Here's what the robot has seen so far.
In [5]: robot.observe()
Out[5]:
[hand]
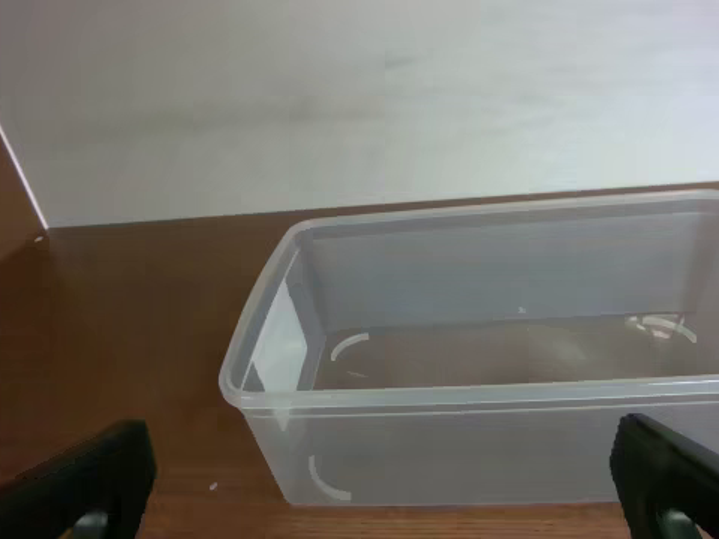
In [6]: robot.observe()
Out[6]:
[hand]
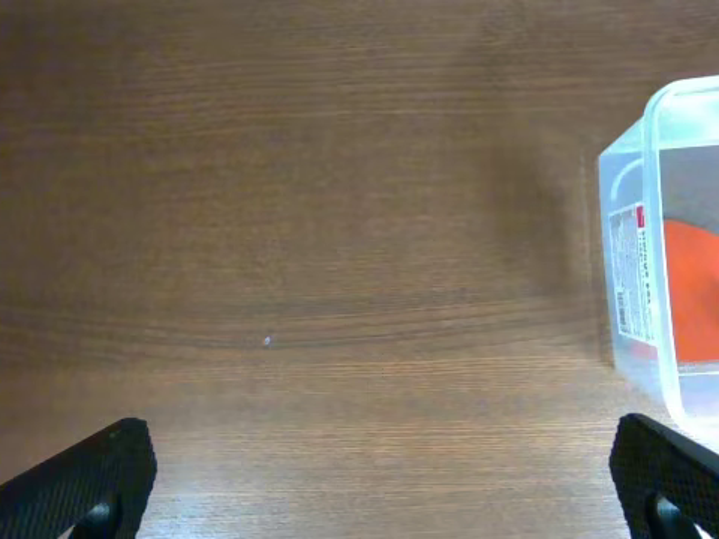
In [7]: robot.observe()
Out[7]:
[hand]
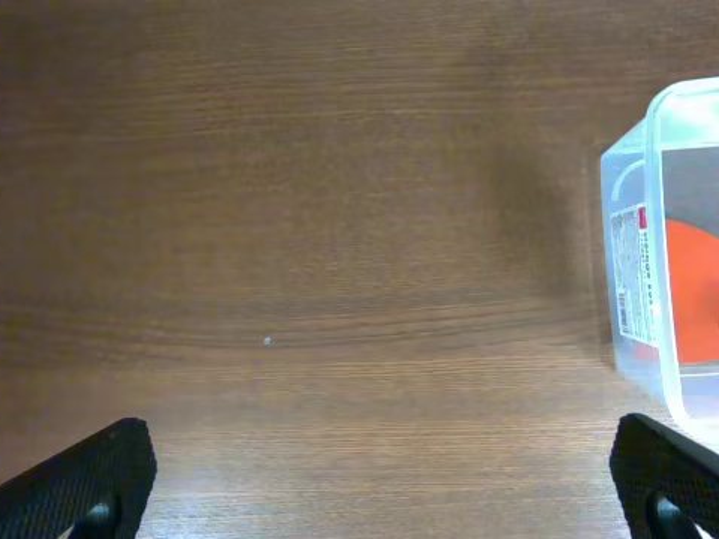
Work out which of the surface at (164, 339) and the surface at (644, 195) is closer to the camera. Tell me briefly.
Going with the surface at (644, 195).
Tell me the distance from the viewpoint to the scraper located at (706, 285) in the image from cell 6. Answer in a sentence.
It's about 31.2 centimeters away.
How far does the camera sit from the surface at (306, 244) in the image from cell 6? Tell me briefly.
Somewhere near 36.5 centimeters.
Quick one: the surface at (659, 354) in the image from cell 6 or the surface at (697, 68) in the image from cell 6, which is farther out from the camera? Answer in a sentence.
I think the surface at (697, 68) in the image from cell 6.
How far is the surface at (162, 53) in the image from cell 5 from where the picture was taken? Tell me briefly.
Approximately 58.4 centimeters.
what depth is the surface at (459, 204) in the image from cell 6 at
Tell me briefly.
Roughly 35.2 centimeters.
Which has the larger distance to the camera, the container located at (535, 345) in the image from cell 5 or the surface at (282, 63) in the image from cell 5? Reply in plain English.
The surface at (282, 63) in the image from cell 5, I'd say.
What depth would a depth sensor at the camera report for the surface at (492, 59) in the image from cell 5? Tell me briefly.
Maybe 53.6 centimeters.
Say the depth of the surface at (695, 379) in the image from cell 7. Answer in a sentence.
The depth is 32.9 centimeters.
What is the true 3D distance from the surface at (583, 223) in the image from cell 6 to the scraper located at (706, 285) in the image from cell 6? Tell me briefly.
Roughly 8.9 centimeters.
